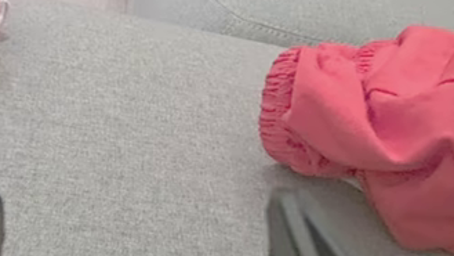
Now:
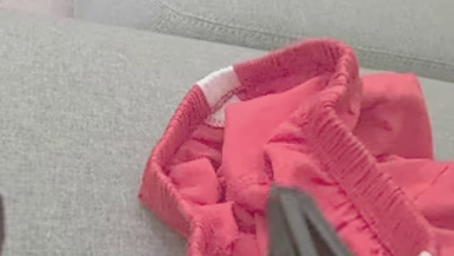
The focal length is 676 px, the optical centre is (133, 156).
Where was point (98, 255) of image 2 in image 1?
[189, 239]
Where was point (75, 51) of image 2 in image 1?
[153, 48]
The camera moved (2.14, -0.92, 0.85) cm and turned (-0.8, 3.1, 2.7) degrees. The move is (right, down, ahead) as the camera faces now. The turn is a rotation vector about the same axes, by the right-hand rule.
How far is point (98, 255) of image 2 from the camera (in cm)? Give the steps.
In image 1: (189, 239)
Lens distortion: small
With the camera's turn undone = (189, 239) rotated by (0.8, -3.1, -2.7) degrees = (156, 227)
Disparity in x = 156 − 98 = 58 px
Pixels from centre = 156 − 133 = 23 px
Depth = (focal length × move right − pixels from centre × move ahead) ÷ disparity = (676 × 2.14 − 23 × 0.85) ÷ 58 = (1446.64 − 19.55) ÷ 58 = 1427.09 ÷ 58 = 24.6 cm
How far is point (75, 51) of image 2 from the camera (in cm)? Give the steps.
In image 1: (153, 48)
Lens distortion: small
With the camera's turn undone = (153, 48) rotated by (0.8, -3.1, -2.7) degrees = (111, 38)
Disparity in x = 111 − 75 = 36 px
Pixels from centre = 111 − 133 = -22 px
Depth = (focal length × move right − pixels from centre × move ahead) ÷ disparity = (676 × 2.14 − (-22) × 0.85) ÷ 36 = (1446.64 − (-18.7)) ÷ 36 = 1465.34 ÷ 36 = 40.7 cm
